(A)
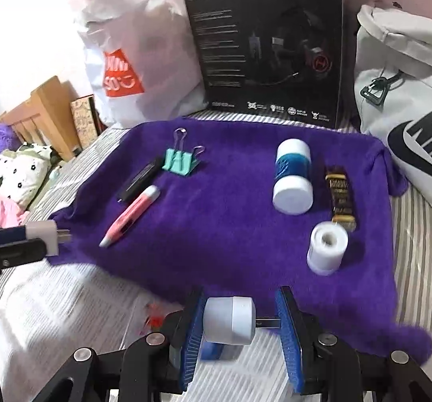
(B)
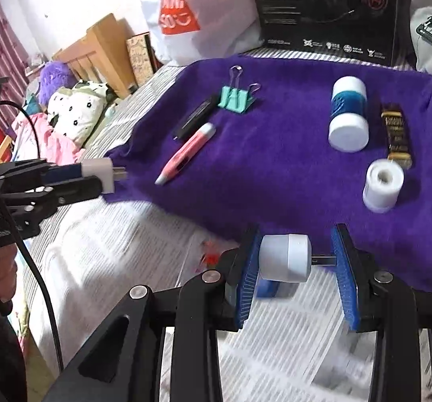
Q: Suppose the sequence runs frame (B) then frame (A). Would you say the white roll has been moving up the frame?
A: No.
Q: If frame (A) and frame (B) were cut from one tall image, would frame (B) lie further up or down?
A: Down.
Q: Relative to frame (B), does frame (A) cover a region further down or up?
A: Up.
